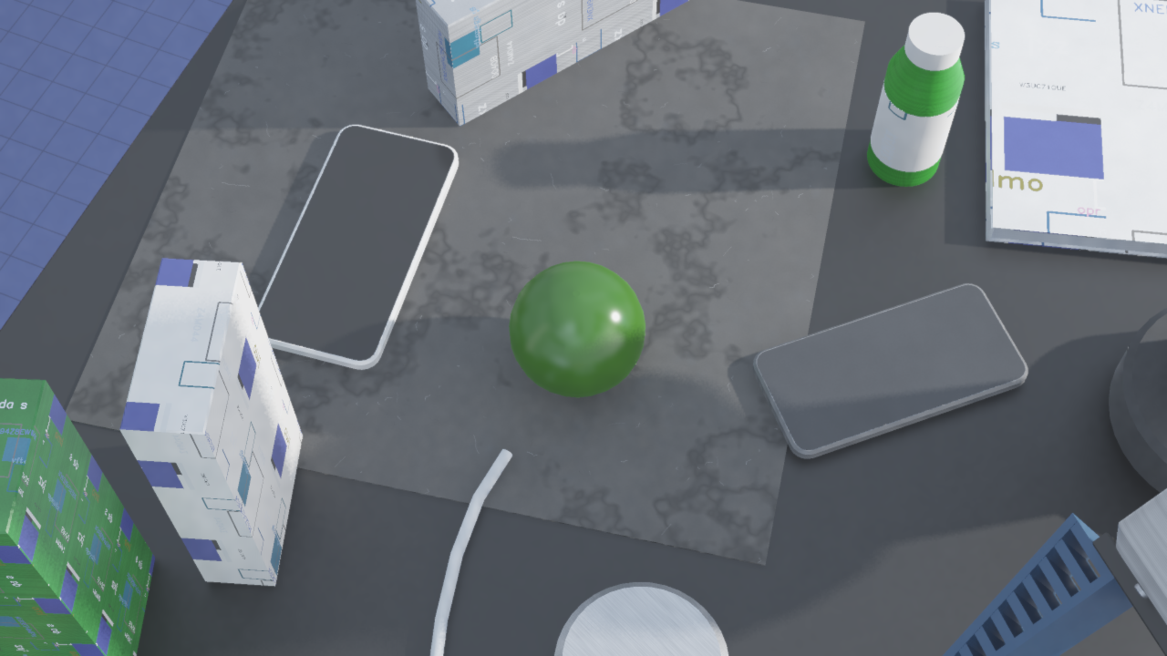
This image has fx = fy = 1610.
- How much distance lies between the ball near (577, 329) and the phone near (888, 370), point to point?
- 0.181 metres
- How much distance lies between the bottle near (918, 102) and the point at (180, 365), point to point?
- 0.432 metres
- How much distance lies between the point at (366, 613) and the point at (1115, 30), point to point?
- 0.579 metres
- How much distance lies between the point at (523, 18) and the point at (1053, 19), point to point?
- 0.335 metres
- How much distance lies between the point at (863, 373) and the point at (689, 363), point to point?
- 0.096 metres
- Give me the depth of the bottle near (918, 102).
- 0.891 metres
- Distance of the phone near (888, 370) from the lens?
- 0.884 metres
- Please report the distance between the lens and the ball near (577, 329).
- 0.829 metres
